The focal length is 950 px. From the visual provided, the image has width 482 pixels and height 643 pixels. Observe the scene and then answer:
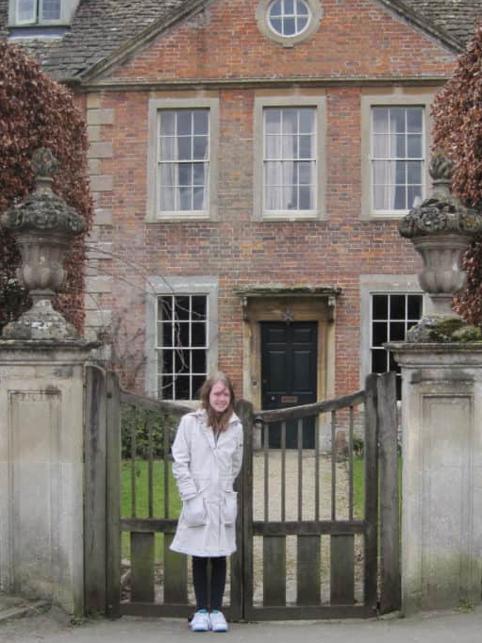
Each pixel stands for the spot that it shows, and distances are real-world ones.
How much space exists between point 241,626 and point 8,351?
8.15 feet

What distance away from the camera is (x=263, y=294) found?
16642 mm

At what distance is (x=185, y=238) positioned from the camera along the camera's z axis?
17.1 meters

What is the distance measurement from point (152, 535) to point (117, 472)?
1.64 feet

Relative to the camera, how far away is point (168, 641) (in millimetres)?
5989

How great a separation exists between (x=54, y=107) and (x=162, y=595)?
13.8ft

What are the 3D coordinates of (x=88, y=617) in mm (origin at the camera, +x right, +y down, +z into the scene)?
(-1065, 2060, 6603)

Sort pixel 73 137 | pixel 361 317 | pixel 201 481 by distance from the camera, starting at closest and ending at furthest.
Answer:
pixel 201 481
pixel 73 137
pixel 361 317

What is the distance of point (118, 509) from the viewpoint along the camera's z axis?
669cm

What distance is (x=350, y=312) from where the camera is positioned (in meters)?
16.7

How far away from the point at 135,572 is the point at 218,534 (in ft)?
2.65

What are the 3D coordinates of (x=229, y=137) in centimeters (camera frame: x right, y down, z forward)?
(-20, -330, 1717)

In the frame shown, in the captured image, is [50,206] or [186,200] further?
[186,200]

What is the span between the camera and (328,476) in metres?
11.2

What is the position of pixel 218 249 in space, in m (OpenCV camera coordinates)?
(-0.40, -1.28, 17.04)

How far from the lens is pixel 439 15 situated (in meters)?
17.7

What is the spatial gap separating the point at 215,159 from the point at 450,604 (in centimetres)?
1186

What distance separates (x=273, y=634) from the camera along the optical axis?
6151mm

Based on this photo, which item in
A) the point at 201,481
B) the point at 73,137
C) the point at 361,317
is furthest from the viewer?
the point at 361,317

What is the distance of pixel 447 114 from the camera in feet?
26.9

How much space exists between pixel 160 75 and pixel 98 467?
11.8m

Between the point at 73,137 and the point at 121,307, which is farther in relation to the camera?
the point at 121,307
